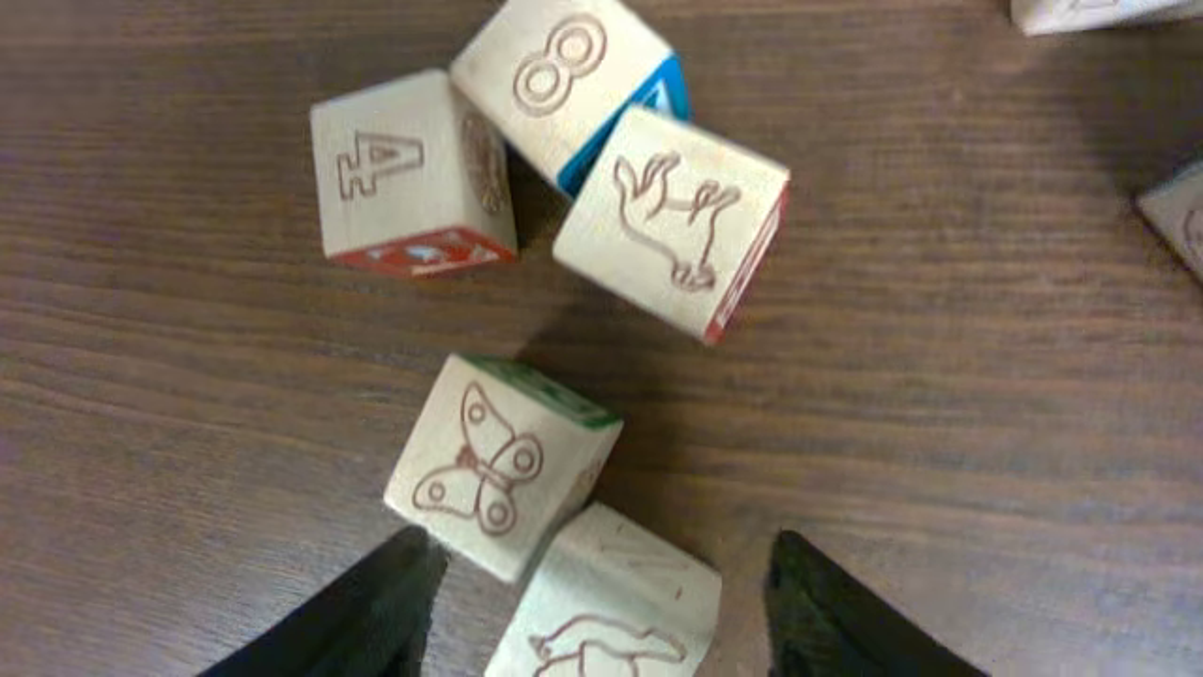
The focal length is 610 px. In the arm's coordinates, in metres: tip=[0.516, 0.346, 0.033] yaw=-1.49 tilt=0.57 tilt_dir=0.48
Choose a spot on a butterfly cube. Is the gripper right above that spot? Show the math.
Butterfly cube: at (500, 461)
Spot straight below the gripper: (611, 543)
Gap right in the image ≈ -0.018 m
Gap up in the image ≈ 0.013 m
Image right, in the arm's axes = (cos(yaw), sin(yaw)) = (cos(-1.49), sin(-1.49)) = (0.081, -0.997)
Image up, in the arm's axes = (-sin(yaw), cos(yaw)) = (0.997, 0.081)
Move = gap right * image right + gap up * image up = -0.018 * (0.081, -0.997) + 0.013 * (0.997, 0.081) = (0.012, 0.019) m
Goal = tip + move = (0.516, 0.346) + (0.012, 0.019) = (0.528, 0.365) m
Distance to move = sqrt(0.012^2 + 0.019^2) = 0.022 m
Lined up (within 0.02 m)? 0.022 >= 0.02, so no
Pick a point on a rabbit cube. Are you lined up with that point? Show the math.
Rabbit cube: at (671, 215)
Spot straight below the gripper: (611, 543)
Gap right in the image ≈ 0.011 m
Gap up in the image ≈ 0.055 m
Image right, in the arm's axes = (cos(yaw), sin(yaw)) = (cos(-1.49), sin(-1.49)) = (0.081, -0.997)
Image up, in the arm's axes = (-sin(yaw), cos(yaw)) = (0.997, 0.081)
Move = gap right * image right + gap up * image up = 0.011 * (0.081, -0.997) + 0.055 * (0.997, 0.081) = (0.056, -0.007) m
Goal = tip + move = (0.516, 0.346) + (0.056, -0.007) = (0.572, 0.339) m
Distance to move = sqrt(0.056^2 + (-0.007)^2) = 0.056 m
Lined up (within 0.02 m)? 0.056 >= 0.02, so no
